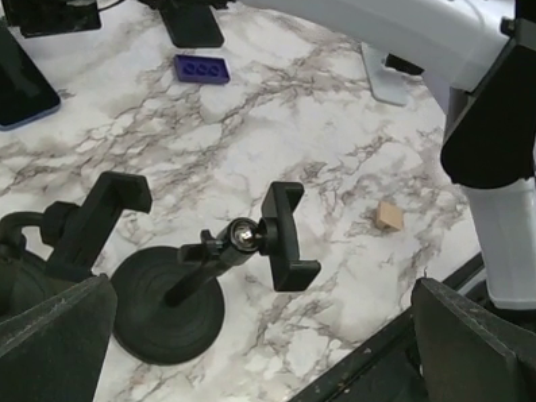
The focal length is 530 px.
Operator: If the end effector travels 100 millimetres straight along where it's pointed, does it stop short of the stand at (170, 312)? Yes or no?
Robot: Yes
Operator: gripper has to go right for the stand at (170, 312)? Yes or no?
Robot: No
